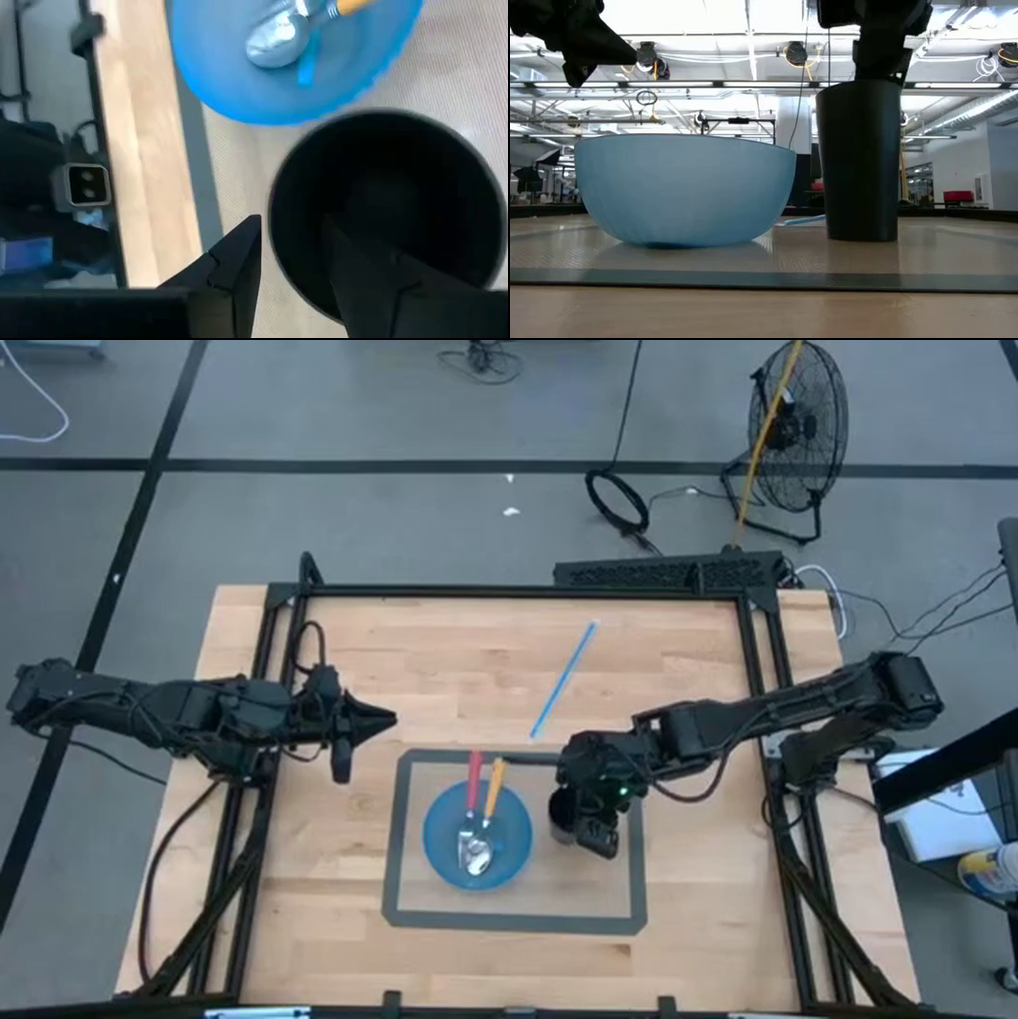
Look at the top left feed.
how far from the spoon at (279,43) are the gripper tips right now
(Unit: millimetres) No need to be exact. Digits only.
180
